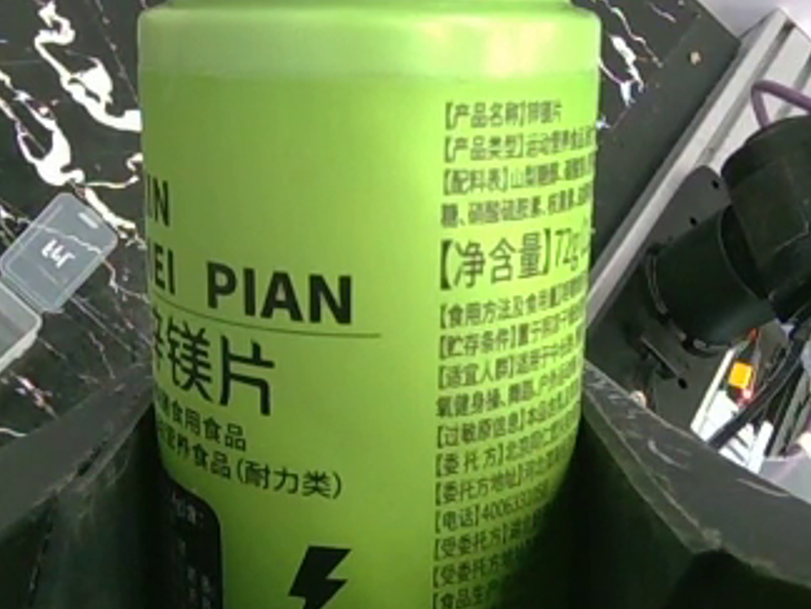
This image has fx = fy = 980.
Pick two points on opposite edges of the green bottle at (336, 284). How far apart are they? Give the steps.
Real span ~ 4.5 cm
Endpoints: (151, 284), (586, 284)
Apparent span = 586 - 151 = 435 px
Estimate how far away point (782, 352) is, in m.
0.564
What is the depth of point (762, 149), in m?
0.434
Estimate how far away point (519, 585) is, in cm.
10.2
